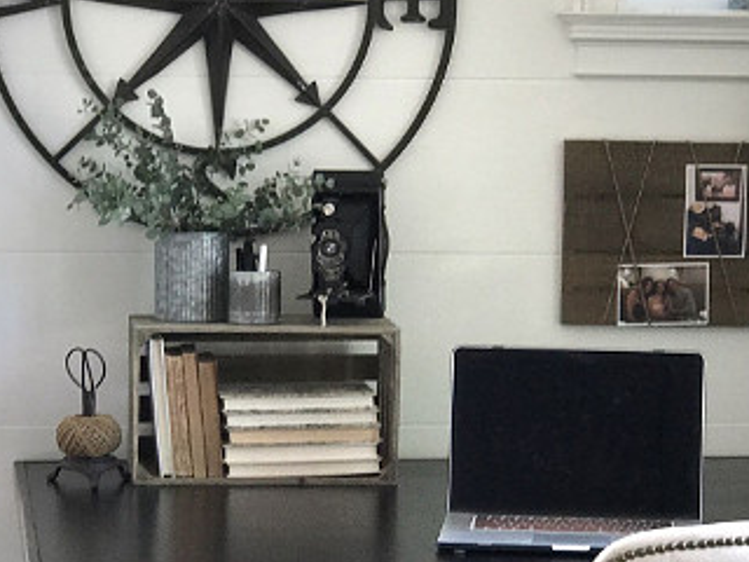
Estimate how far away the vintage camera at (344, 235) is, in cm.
317.8
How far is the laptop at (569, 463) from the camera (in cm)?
277.5
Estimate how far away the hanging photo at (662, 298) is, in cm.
338.5
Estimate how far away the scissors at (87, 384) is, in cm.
328.7
